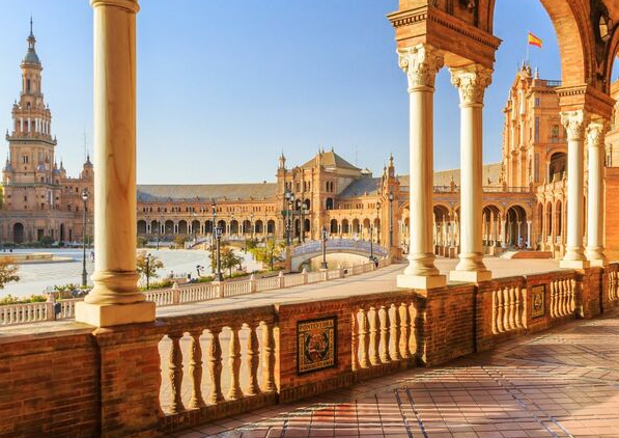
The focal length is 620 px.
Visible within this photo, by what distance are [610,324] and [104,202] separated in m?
8.91

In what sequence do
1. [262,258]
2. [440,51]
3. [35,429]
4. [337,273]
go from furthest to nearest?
[262,258] → [337,273] → [440,51] → [35,429]

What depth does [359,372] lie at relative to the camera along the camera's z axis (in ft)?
22.3

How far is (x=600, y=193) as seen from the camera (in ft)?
39.7

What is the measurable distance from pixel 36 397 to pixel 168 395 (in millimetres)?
5520

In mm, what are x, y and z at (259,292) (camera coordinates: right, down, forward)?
(-2262, 3495, 30327)

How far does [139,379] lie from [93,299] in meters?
0.72

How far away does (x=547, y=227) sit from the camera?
209 ft

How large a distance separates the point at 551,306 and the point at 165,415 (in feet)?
24.1

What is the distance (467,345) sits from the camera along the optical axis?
26.8ft

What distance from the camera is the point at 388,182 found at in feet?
237

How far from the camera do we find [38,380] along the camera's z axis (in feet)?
15.2

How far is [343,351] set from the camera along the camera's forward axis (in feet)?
21.6

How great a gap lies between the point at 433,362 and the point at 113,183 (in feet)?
14.5

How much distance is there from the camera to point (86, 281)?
38.8 metres

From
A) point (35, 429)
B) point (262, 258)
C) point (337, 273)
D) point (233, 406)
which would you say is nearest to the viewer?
point (35, 429)

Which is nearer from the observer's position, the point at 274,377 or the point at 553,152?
the point at 274,377

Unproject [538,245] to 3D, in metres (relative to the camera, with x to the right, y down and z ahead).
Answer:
(24.29, 2.81, 63.00)

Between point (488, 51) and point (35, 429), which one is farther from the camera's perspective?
point (488, 51)

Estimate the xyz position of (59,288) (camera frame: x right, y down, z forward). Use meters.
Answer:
(-13.13, 3.66, 35.18)

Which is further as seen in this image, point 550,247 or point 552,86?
point 552,86

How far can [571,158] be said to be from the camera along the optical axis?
11177 mm

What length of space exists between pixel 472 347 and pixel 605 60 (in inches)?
294
